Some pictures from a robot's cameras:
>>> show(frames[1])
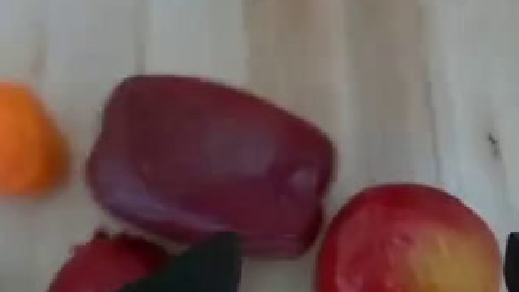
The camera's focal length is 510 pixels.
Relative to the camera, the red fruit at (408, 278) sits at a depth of 14 cm.
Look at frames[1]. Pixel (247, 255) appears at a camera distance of 16 cm.
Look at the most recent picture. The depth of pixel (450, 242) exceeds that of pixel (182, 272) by 6 cm.
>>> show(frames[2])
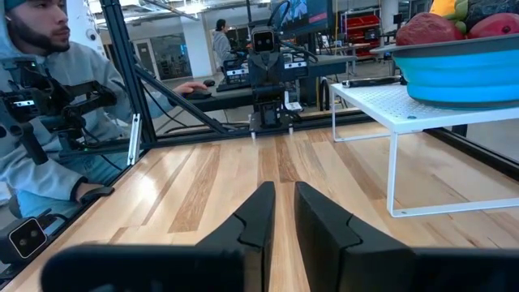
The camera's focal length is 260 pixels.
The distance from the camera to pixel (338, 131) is 71 cm.
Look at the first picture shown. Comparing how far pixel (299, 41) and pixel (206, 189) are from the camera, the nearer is pixel (206, 189).
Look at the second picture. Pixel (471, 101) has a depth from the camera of 30 cm.
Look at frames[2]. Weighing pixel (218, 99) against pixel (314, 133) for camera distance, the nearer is pixel (314, 133).
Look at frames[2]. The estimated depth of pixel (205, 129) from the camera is 82 cm.
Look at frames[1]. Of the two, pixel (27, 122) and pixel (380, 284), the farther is pixel (27, 122).
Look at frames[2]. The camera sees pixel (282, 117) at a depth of 78 cm.
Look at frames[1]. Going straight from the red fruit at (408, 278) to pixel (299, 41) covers 12 cm.
